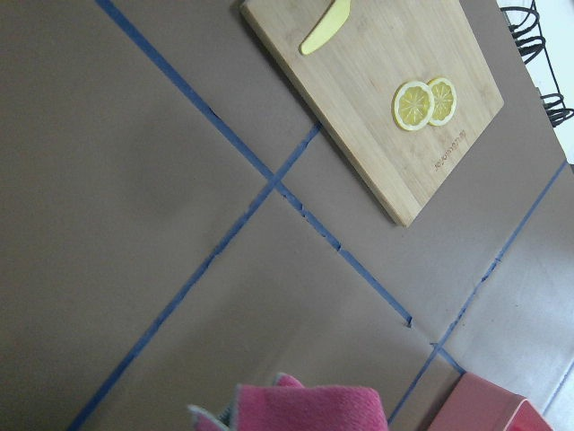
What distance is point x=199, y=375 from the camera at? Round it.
about 0.46 m
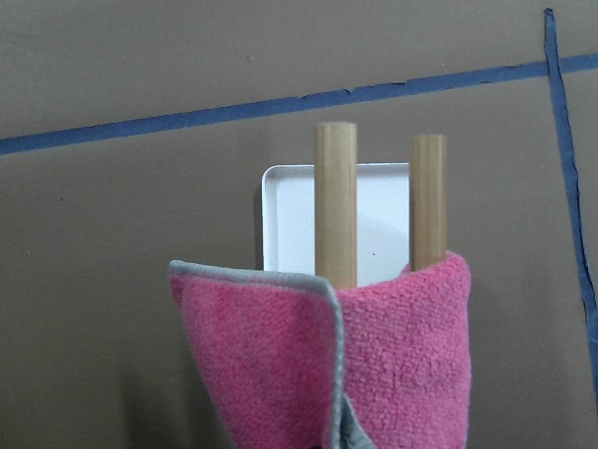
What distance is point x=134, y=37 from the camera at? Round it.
about 0.30 m
